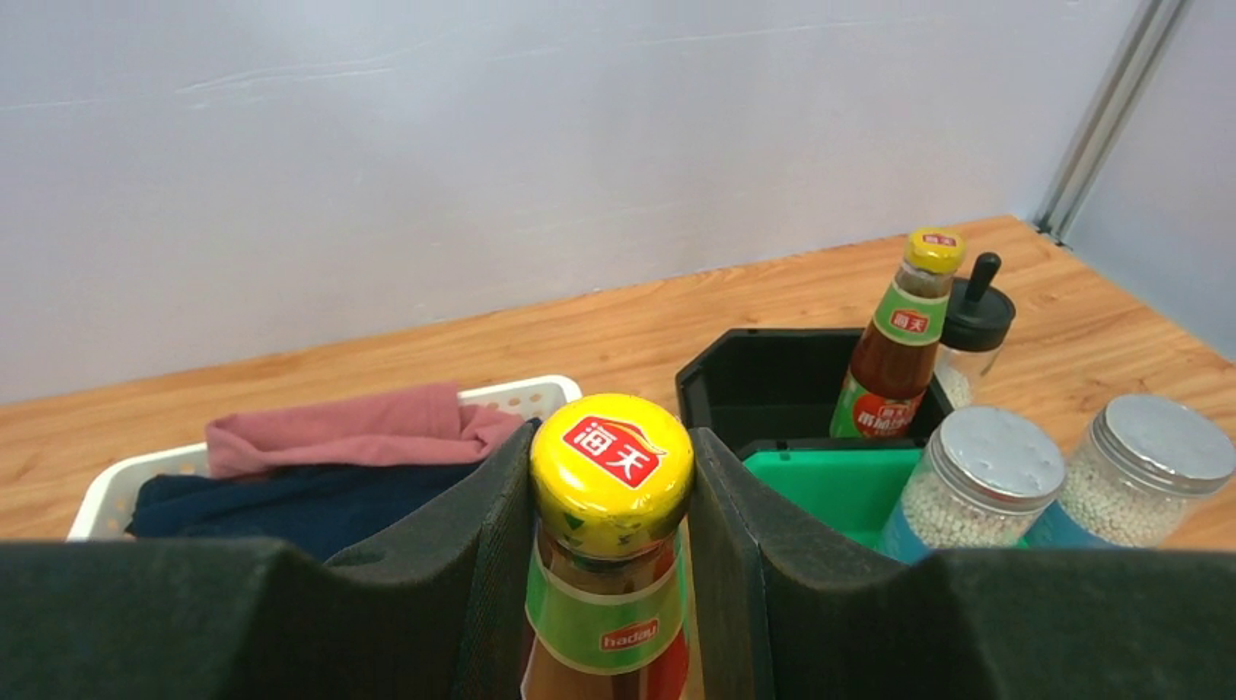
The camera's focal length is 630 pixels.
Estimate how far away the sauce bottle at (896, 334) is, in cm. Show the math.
Real size ≈ 4.3 cm
Edges: (867, 325), (935, 347)
Size in pixels = √((935 - 867)² + (347 - 325)²) = 71 px
Distance = focal length · real size / size in pixels = 630 · 4.3 / 71 = 38.2 cm
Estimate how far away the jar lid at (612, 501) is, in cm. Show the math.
Real size ≈ 3.3 cm
Edges: (612, 394), (612, 559)
Size in pixels = 559 - 394 = 165 px
Distance = focal length · real size / size in pixels = 630 · 3.3 / 165 = 12.6 cm
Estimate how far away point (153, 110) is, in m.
0.427
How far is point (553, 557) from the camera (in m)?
0.123
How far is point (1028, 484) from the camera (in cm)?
28.7
